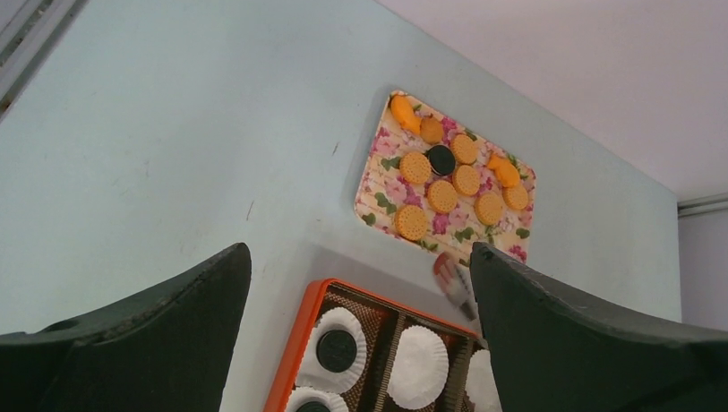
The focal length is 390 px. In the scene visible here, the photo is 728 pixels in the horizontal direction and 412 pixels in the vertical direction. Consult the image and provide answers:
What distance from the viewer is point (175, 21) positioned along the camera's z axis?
0.46 m

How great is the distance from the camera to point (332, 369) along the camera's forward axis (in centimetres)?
43.3

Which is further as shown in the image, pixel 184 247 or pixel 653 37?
pixel 653 37

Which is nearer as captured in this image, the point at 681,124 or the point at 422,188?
the point at 422,188

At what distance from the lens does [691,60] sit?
54.7cm

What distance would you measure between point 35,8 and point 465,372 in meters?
0.65

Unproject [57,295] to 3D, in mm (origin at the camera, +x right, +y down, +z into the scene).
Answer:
(-283, 82, 353)

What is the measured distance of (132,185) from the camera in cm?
39.8

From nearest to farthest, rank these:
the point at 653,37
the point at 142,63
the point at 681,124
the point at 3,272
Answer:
the point at 3,272
the point at 142,63
the point at 653,37
the point at 681,124

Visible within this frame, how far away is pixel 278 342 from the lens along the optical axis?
427mm

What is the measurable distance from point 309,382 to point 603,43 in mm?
614

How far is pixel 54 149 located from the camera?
376 millimetres

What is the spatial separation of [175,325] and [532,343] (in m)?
0.09

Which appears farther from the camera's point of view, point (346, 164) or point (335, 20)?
point (335, 20)

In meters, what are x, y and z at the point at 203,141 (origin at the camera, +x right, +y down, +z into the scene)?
(-0.183, -0.073, 0.439)

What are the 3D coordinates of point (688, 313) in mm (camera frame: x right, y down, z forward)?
(683, 227, 804)

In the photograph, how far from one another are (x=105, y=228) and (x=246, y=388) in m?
0.22

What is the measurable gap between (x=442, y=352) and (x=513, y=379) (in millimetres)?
413

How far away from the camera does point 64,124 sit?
384 millimetres

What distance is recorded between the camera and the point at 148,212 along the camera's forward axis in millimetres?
399

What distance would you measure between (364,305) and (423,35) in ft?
1.44

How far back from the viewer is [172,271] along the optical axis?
0.40 m

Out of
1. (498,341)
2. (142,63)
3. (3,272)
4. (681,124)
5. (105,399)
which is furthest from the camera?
(681,124)
